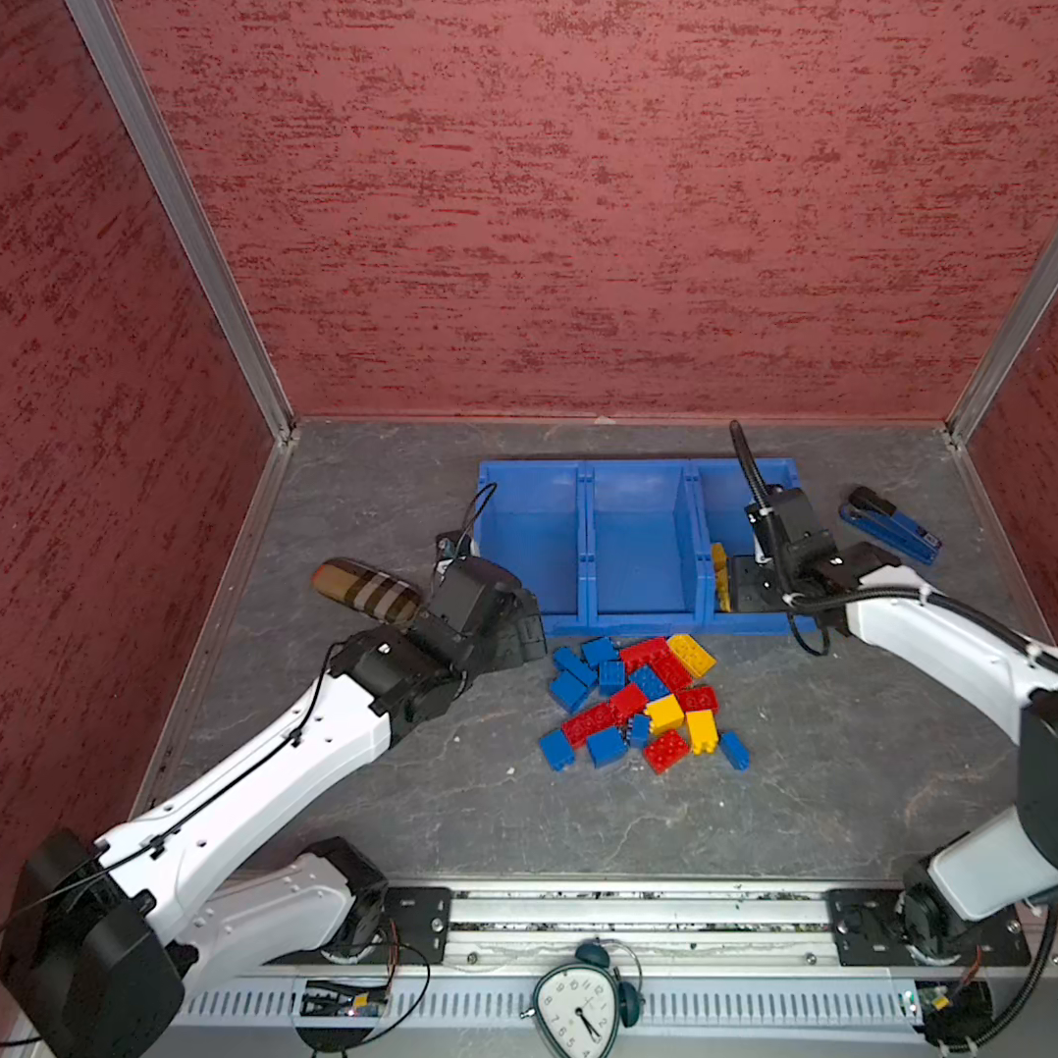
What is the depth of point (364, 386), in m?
1.22
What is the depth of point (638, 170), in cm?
91.2
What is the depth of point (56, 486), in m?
0.75
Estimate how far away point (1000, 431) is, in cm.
116.6
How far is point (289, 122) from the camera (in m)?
0.88
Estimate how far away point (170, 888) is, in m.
0.41
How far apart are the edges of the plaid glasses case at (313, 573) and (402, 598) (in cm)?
14.0
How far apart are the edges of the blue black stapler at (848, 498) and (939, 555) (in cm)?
15.0
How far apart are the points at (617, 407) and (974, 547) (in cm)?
60.8
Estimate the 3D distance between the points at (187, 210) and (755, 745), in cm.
102.0
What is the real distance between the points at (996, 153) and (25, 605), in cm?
122.8
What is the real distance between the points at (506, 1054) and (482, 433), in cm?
85.2
